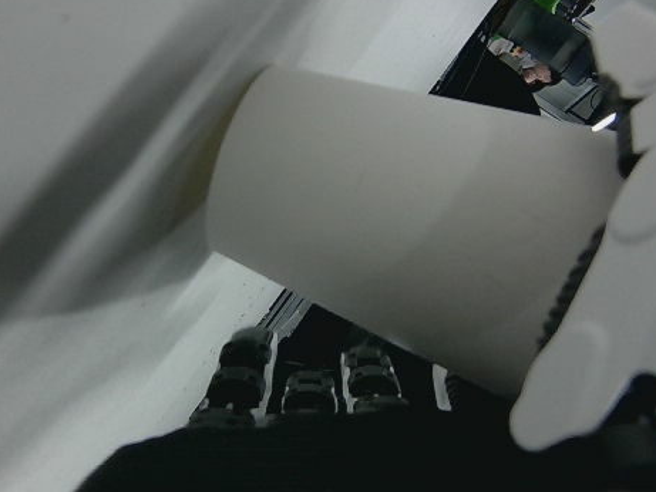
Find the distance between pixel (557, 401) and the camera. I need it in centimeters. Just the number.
8.0
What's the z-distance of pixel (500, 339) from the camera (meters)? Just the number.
0.123
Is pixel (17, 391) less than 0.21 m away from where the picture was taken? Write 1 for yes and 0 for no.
1
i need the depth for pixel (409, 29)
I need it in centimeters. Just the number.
29.8
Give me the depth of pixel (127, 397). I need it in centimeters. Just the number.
27.3
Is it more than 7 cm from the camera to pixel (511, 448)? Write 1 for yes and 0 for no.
1
